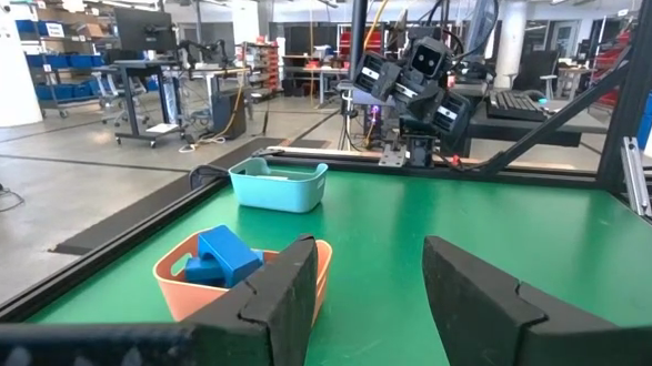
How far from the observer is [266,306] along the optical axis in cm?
6.4

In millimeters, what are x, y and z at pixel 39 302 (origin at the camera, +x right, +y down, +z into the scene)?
(-283, 118, 360)

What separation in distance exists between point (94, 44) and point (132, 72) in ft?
3.189

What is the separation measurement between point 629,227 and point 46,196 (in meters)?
3.365

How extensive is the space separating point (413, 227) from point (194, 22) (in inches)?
191.86

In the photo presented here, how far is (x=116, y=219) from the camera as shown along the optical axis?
2.335 m

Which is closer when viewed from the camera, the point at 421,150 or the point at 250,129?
the point at 421,150

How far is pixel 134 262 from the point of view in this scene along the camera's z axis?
425 millimetres

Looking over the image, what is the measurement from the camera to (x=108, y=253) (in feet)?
1.414

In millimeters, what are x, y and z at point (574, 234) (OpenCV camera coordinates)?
(349, 72, 488)

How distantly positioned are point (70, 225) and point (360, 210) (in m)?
2.442

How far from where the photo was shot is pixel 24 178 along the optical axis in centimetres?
309.9

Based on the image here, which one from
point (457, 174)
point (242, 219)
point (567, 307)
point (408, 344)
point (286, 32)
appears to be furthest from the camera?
point (286, 32)

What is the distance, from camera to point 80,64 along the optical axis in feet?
13.366

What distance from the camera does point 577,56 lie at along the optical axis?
11.986 ft

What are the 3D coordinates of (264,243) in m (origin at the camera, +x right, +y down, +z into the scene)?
(-0.078, 0.078, 0.466)

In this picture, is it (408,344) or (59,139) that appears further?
(59,139)

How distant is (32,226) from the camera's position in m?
2.336

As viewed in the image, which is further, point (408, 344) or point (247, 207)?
point (247, 207)

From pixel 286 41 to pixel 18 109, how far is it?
3097mm

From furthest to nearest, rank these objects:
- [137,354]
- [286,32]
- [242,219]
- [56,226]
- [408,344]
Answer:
[286,32] → [56,226] → [242,219] → [408,344] → [137,354]

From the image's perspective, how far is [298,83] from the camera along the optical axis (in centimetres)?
487.0

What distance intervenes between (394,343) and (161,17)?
13.909 feet
